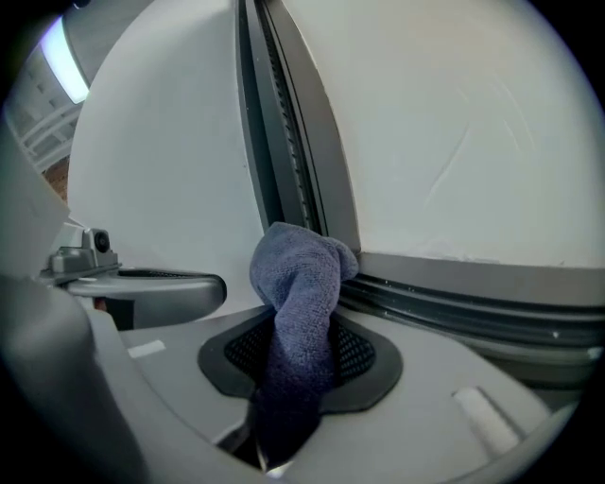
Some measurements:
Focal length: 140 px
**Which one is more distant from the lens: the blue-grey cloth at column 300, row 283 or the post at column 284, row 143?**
The post is more distant.

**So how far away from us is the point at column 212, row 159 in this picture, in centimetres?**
16 cm or so.

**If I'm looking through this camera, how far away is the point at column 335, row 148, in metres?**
It's about 0.15 m away.

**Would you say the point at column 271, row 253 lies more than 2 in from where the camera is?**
yes

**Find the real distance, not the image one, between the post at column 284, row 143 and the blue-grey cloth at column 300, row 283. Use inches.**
~5 in

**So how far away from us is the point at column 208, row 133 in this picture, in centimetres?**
Somewhere near 15 cm.

